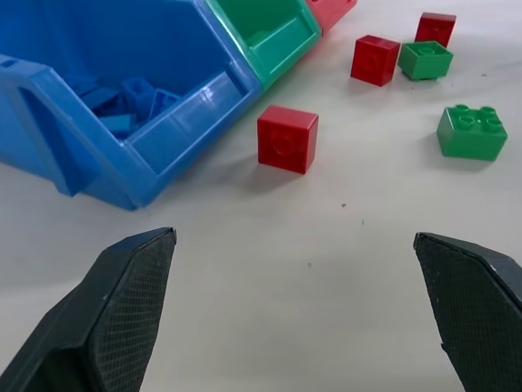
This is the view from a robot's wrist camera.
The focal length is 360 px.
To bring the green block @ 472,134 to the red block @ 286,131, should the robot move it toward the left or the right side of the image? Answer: left
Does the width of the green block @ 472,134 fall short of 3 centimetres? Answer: no
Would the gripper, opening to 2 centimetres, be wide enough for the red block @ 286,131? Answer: no
